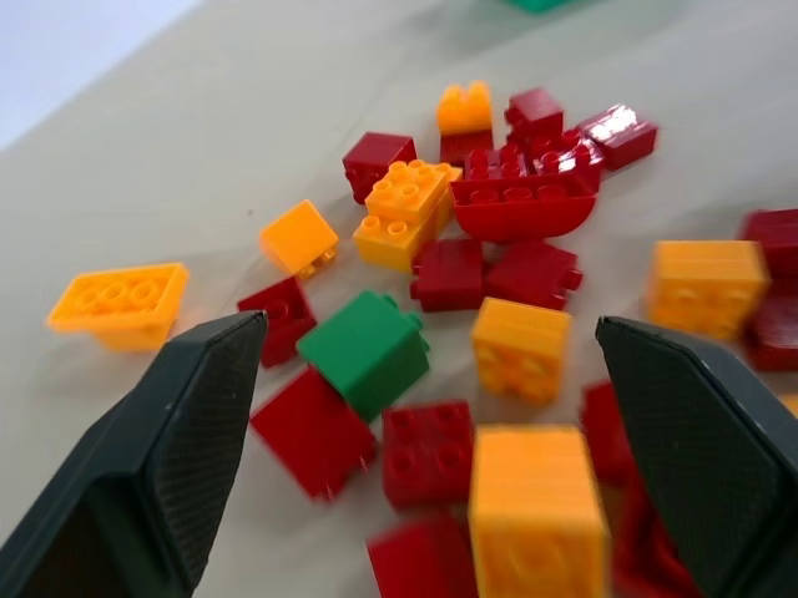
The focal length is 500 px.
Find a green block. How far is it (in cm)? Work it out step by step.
Location: (369, 349)
Endpoints: (337, 312), (407, 388)
Apparent size = √((407 - 337)² + (388 - 312)²) = 103 px
Actual size ≈ 4.1 cm
Distance = focal length × actual size / apparent size = 500 × 4.1 / 103 = 19.9 cm
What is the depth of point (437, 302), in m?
0.220
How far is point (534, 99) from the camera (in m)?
0.265
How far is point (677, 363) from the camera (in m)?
0.075
